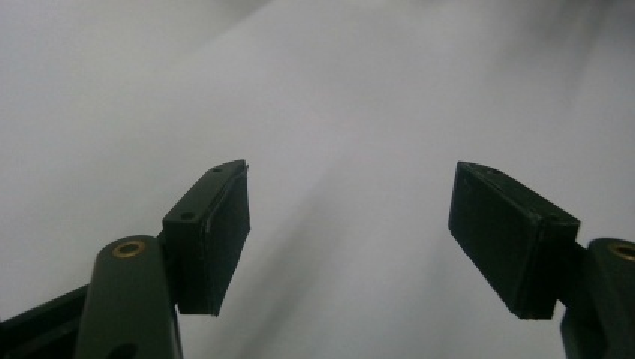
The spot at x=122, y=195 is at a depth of 0.151 m.
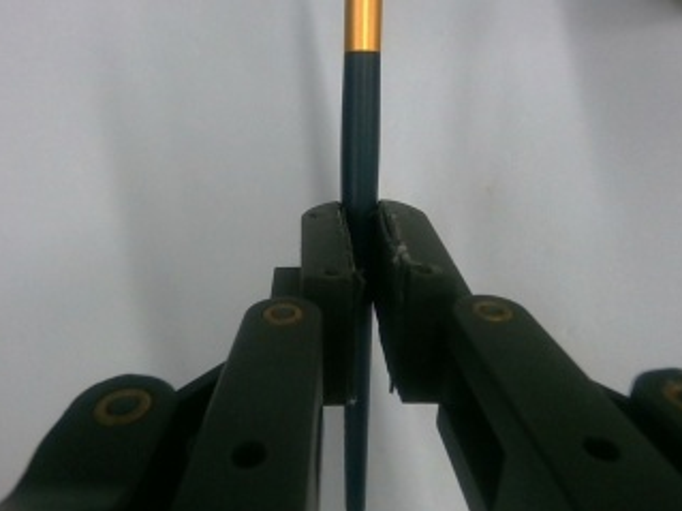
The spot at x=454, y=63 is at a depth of 0.152 m.
